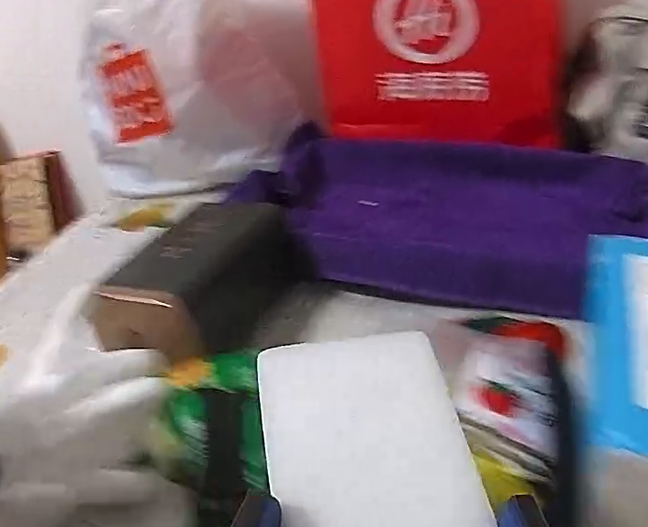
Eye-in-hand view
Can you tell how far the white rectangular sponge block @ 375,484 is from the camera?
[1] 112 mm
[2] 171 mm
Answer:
1
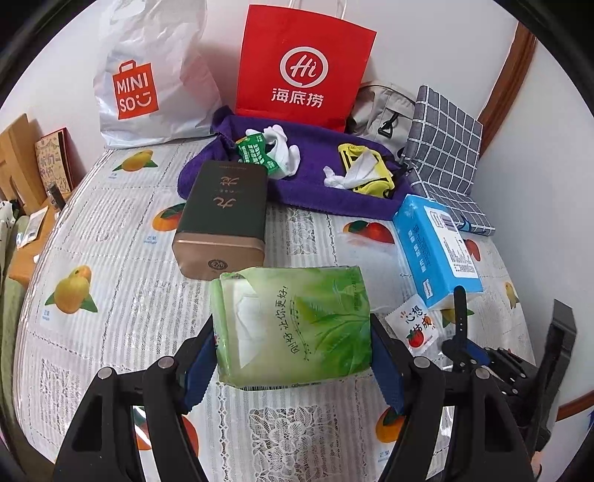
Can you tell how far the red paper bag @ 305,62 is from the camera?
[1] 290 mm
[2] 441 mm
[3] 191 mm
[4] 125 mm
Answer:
1
